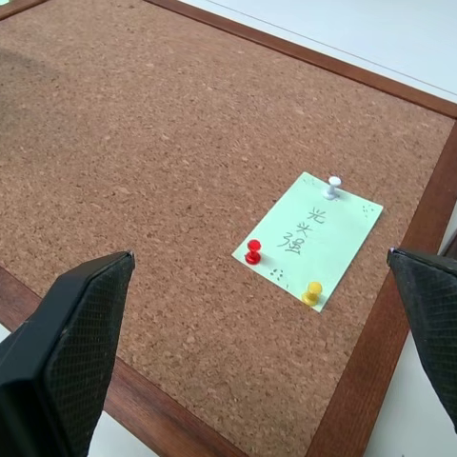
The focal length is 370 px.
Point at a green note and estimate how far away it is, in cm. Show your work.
Position in the image: (307, 239)
Opposite edges: (271, 209), (352, 260)
Apparent size = sqrt((352 - 271)**2 + (260 - 209)**2) = 96 px
Actual size ~ 5.0 cm
Depth = focal length * actual size / apparent size = 370 * 5.0 / 96 = 19.3 cm
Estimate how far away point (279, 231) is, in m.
0.197
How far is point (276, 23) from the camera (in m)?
0.350
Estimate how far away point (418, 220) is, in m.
0.207
